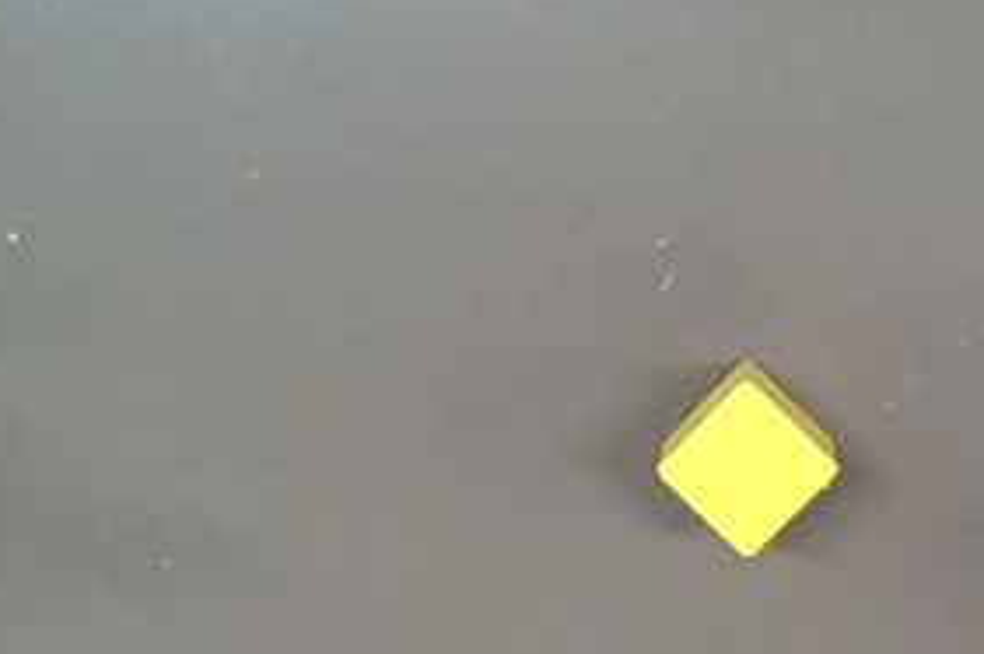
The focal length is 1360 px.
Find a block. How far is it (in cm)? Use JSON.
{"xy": [751, 459], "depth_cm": 50.2}
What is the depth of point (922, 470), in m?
0.548
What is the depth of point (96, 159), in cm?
54.3
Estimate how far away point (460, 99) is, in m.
0.526
